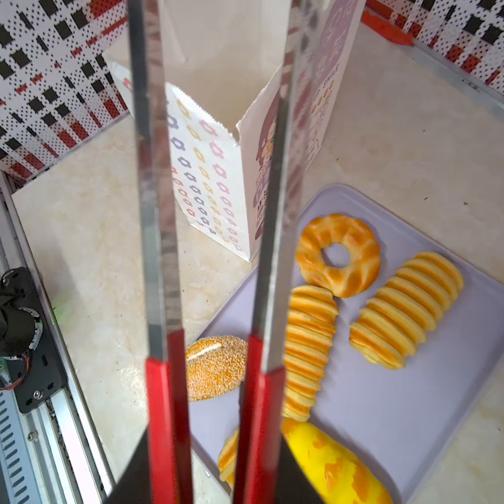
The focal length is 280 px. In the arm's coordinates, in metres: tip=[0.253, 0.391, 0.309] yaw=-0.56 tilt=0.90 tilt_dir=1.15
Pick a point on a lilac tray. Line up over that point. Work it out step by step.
Lilac tray: at (394, 415)
Spot straight below the gripper: (207, 407)
Error right in the picture ≈ 0.164 m
Error up in the picture ≈ -0.026 m
Picture right, in the arm's axes = (cos(yaw), sin(yaw)) = (cos(-0.56), sin(-0.56)) = (0.847, -0.531)
Picture up, in the arm's axes = (-sin(yaw), cos(yaw)) = (0.531, 0.847)
Move = error right × picture right + error up × picture up = 0.164 × (0.847, -0.531) + (-0.026) × (0.531, 0.847) = (0.125, -0.109) m
Goal = tip + move = (0.253, 0.391) + (0.125, -0.109) = (0.378, 0.282) m
Distance to move = √(0.125² + (-0.109)²) = 0.166 m
Lined up already (within 0.02 m)? 0.166 ≥ 0.02, so no
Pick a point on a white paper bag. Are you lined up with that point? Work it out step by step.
White paper bag: at (206, 139)
Spot straight below the gripper: (207, 407)
Error right in the picture ≈ -0.008 m
Error up in the picture ≈ 0.148 m
Picture right, in the arm's axes = (cos(yaw), sin(yaw)) = (cos(-0.56), sin(-0.56)) = (0.847, -0.531)
Picture up, in the arm's axes = (-sin(yaw), cos(yaw)) = (0.531, 0.847)
Move = error right × picture right + error up × picture up = -0.008 × (0.847, -0.531) + 0.148 × (0.531, 0.847) = (0.072, 0.130) m
Goal = tip + move = (0.253, 0.391) + (0.072, 0.130) = (0.325, 0.521) m
Distance to move = √(0.072² + 0.130²) = 0.149 m
Lined up (within 0.02 m)? 0.149 ≥ 0.02, so no
